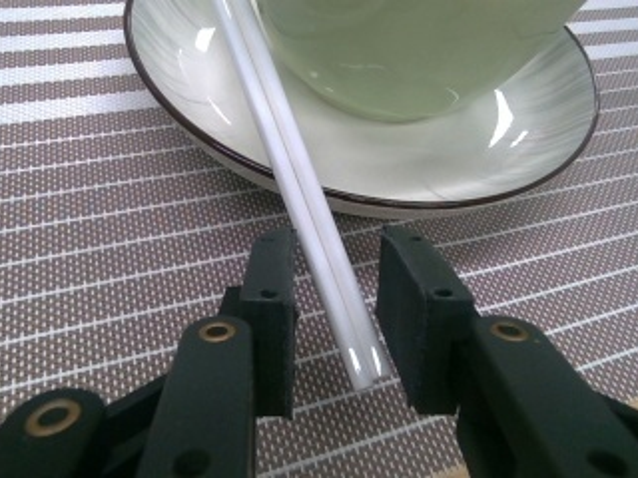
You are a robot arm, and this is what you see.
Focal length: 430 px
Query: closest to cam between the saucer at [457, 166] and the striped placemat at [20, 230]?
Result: Looks like the striped placemat.
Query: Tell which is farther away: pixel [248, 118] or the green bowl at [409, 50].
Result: It would be pixel [248, 118].
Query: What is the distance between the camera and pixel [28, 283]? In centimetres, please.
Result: It's 12.2 centimetres away.
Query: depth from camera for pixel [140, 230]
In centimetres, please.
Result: 13.8 centimetres, roughly.
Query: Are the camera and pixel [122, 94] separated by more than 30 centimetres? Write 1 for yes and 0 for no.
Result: 0
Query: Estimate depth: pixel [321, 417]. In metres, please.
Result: Roughly 0.117 metres.
